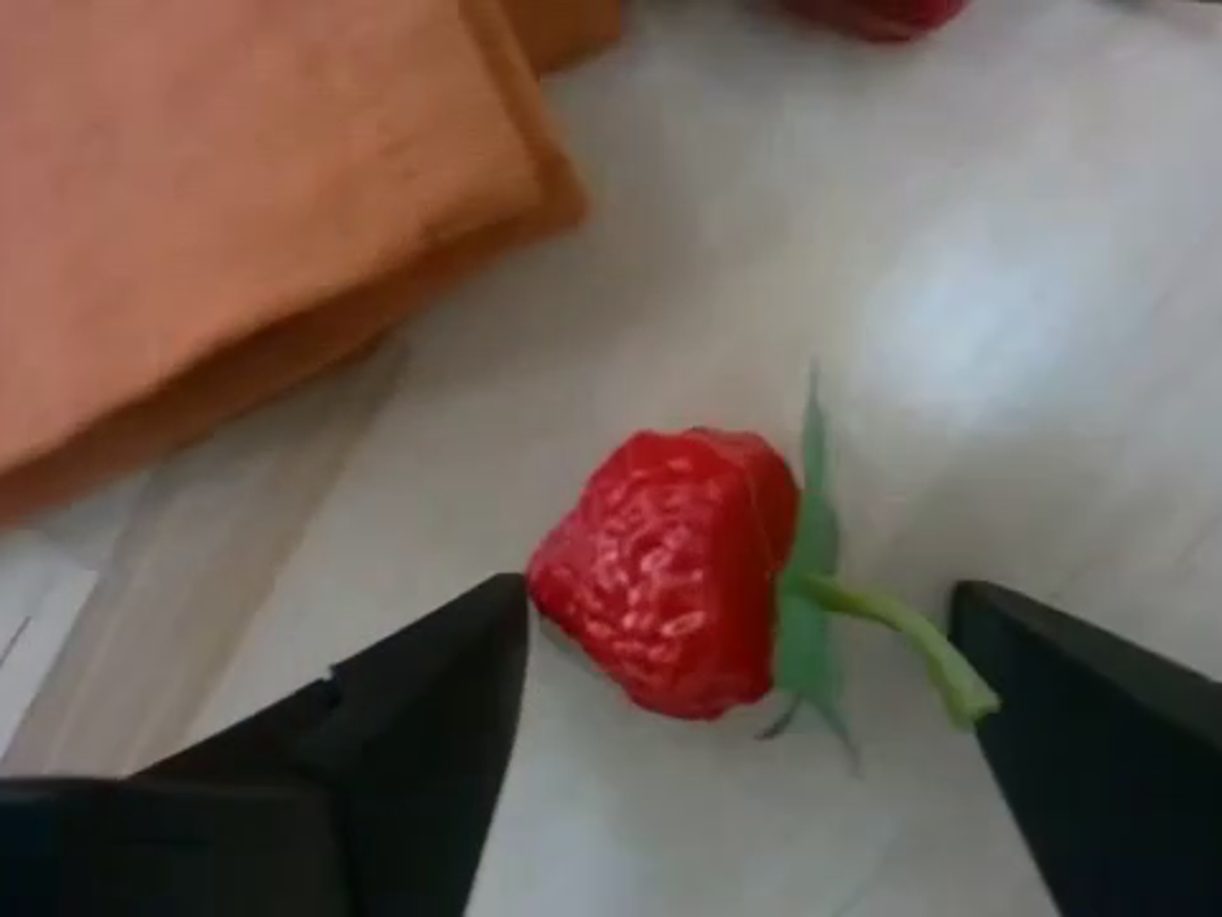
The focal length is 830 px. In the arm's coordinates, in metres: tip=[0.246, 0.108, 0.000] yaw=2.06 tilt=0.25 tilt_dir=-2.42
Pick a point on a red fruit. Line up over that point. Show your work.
Red fruit: pixel (653, 569)
Where the gripper would land: (745, 610)
Gap right in the picture: about -0.011 m
Gap up in the picture: about 0.009 m
Picture right, in the arm's axes = (cos(yaw), sin(yaw)) = (cos(2.06), sin(2.06)) = (-0.470, 0.883)
Picture up, in the arm's axes = (-sin(yaw), cos(yaw)) = (-0.883, -0.470)
Move = gap right * picture right + gap up * picture up = -0.011 * (-0.470, 0.883) + 0.009 * (-0.883, -0.470) = (-0.003, -0.014) m
Goal = tip + move = (0.246, 0.108) + (-0.003, -0.014) = (0.243, 0.094) m
Length of the move = sqrt((-0.003)^2 + (-0.014)^2) = 0.014 m
Lined up before the move (within 0.02 m)? 0.014 < 0.02, so yes
